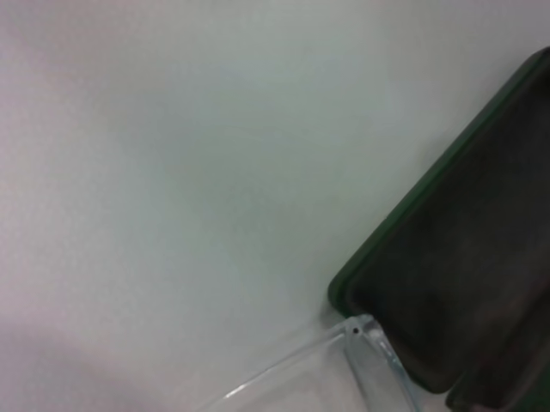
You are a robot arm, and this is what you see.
How far does the case at column 464, row 293 lie from the point of view of this shot (centimeters)? Tell me briefly.
Around 21.7 centimetres.
Say the depth of the spot at column 347, row 344. Give it in centimeters. Tell me briefly.
About 21.4 centimetres from the camera.
Could you estimate how far the spot at column 419, row 317 is from the camera (centimeters)? Tell me briefly.
21.3 centimetres, roughly.
Which sits in front relative to the camera, the spot at column 161, row 87 or the spot at column 509, row 17? Tell me briefly.
That would be the spot at column 161, row 87.
How far back from the lens is the spot at column 250, row 261 (centimeters)? Tell me briefly.
Estimated at 20.8 centimetres.
